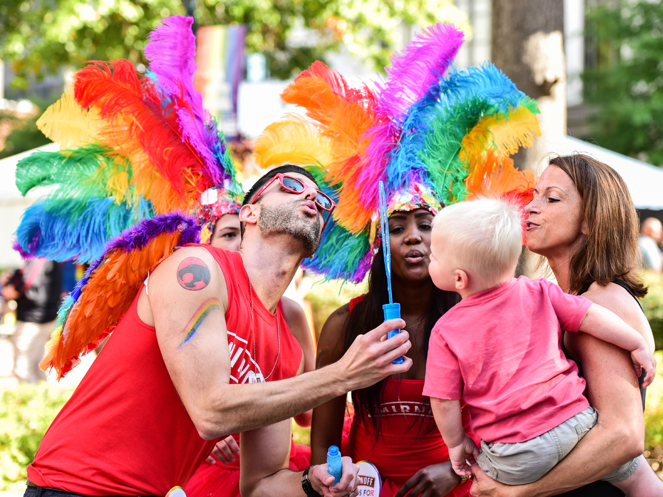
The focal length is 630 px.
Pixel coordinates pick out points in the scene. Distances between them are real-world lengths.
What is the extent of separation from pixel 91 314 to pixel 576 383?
182 centimetres

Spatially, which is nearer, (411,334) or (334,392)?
(334,392)

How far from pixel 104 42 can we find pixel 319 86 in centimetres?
959

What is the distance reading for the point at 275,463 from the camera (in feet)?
8.73

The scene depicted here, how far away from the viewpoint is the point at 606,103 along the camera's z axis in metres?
21.3

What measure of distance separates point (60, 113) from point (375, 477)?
7.36 ft

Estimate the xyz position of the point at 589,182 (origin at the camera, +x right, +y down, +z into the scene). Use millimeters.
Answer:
(966, -248, 2331)

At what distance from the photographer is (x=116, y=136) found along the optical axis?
118 inches

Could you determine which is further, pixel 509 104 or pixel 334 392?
pixel 509 104

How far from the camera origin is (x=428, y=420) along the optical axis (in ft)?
8.94

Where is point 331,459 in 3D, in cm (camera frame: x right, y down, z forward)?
(0, 79, 234)

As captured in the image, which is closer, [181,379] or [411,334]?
[181,379]

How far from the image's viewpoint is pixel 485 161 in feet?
9.94

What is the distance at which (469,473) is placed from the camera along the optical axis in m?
2.17

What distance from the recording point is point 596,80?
22.3 m

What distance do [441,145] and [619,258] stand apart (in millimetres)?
989

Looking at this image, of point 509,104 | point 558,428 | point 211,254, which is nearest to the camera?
point 558,428

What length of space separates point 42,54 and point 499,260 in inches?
446

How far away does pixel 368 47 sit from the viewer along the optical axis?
12.2 metres

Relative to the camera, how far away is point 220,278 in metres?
2.32

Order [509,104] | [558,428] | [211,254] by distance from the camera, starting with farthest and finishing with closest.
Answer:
[509,104] > [211,254] > [558,428]

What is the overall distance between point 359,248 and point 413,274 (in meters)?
0.42

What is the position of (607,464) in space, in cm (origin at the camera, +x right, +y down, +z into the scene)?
(91, 71, 206)
